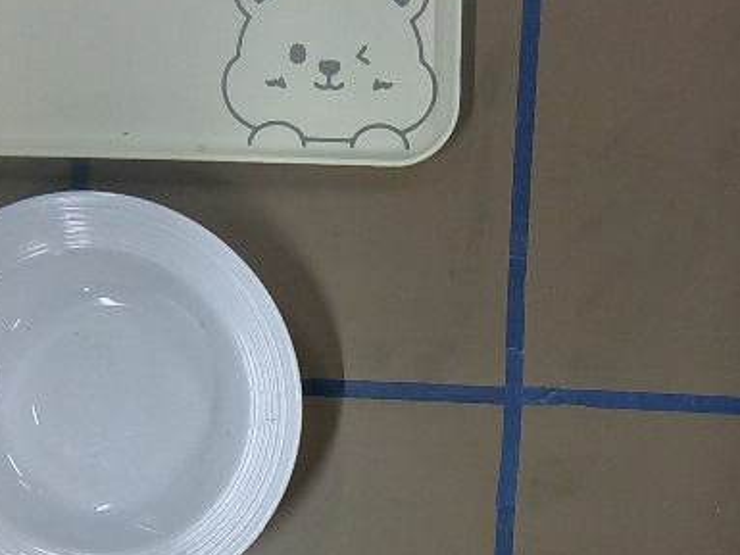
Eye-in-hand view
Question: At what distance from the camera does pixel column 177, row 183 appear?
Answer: Roughly 51.1cm.

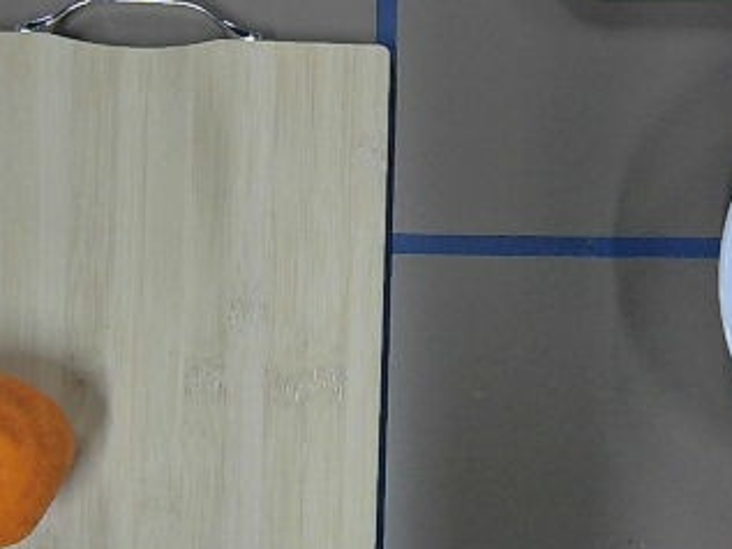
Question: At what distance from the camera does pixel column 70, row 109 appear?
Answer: Roughly 51.2cm.

